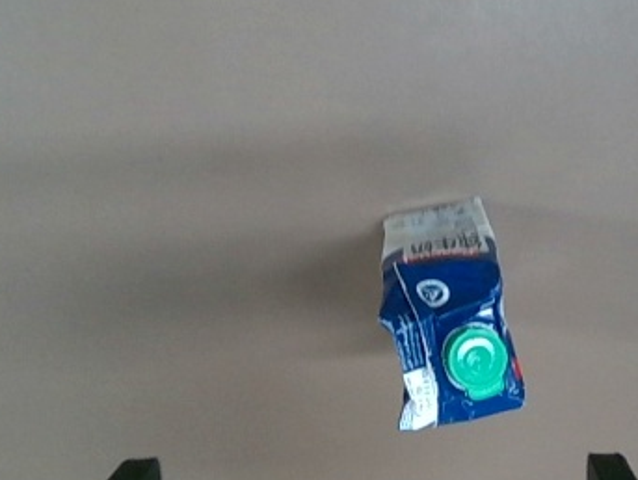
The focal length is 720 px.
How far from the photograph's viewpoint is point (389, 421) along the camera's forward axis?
589mm

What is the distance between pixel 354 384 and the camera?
1.920 ft

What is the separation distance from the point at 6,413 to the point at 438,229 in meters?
0.39

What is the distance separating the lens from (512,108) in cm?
51.6

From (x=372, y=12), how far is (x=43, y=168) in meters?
0.28

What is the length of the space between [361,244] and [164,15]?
0.727ft

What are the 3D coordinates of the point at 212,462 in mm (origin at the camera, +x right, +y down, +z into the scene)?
(-84, 182, 618)

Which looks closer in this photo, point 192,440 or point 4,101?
point 4,101

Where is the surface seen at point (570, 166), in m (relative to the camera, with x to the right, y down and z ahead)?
(0.189, -0.055, 0.520)

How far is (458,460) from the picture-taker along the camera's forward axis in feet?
1.94

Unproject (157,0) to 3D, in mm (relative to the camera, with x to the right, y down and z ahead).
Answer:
(-115, -173, 533)

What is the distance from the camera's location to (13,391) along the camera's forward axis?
62.4cm

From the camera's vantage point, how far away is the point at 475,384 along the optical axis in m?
0.35

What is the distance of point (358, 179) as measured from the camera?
1.788 feet

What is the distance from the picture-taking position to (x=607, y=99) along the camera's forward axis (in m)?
0.51

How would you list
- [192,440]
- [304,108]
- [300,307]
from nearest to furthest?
[304,108], [300,307], [192,440]

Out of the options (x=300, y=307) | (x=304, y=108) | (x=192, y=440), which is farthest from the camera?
(x=192, y=440)

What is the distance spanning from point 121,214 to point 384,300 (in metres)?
0.28

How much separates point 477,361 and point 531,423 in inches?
9.98

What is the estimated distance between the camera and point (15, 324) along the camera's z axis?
0.61 m

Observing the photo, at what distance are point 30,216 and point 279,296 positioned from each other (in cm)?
20.0

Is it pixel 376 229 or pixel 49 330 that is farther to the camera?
pixel 49 330

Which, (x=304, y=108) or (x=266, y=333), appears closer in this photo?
(x=304, y=108)
